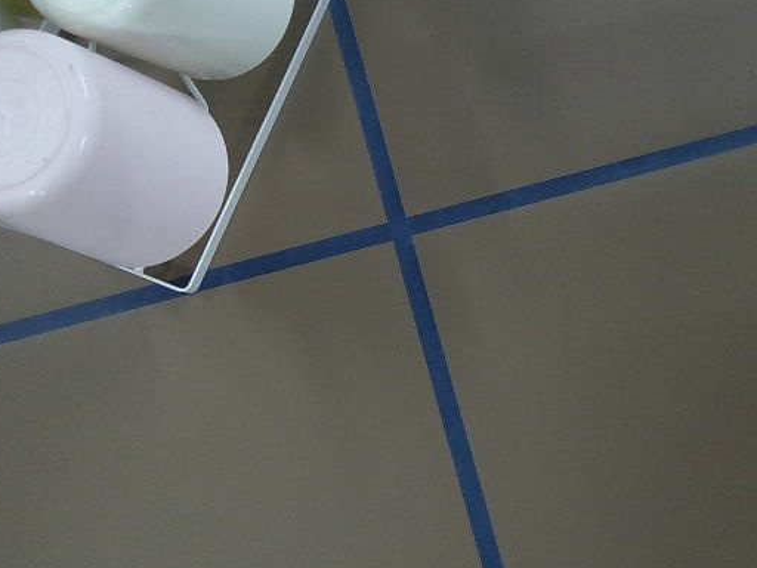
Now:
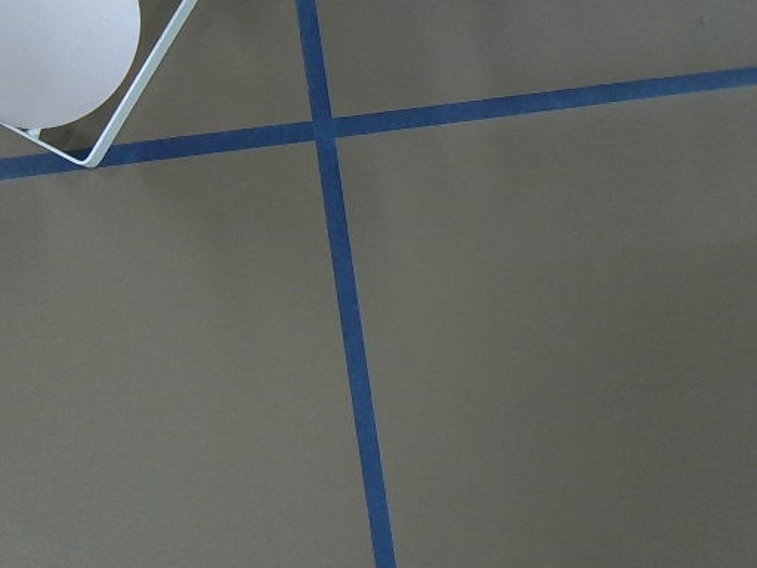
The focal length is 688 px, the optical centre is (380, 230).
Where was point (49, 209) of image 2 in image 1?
[157, 336]
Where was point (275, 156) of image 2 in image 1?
[357, 260]
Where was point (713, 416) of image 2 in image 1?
out of view
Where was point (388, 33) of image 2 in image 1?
[448, 132]
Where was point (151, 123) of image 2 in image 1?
[241, 245]
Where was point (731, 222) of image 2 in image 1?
out of view
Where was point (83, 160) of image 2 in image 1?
[184, 287]
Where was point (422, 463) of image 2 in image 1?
[541, 552]
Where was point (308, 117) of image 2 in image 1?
[384, 220]
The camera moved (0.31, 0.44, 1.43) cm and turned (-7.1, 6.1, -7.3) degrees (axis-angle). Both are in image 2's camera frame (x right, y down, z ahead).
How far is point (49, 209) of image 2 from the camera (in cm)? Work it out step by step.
In image 1: (157, 336)
Lens distortion: small
Without the rotation = (157, 336) rotated by (7.1, -6.1, 7.3) degrees = (69, 218)
Shift in x = 69 - 49 = 20 px
Pixels from centre = 69 - 380 = -311 px
Depth = (focal length * move right - pixels from centre * move ahead) / shift = (688 * 0.31 - (-311) * 1.43) / 20 = (213.28 - (-444.73)) / 20 = 658.01 / 20 = 32.9 cm
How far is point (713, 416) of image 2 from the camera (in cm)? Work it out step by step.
In image 1: out of view, so can't triangulate
Depth: about 35.5 cm
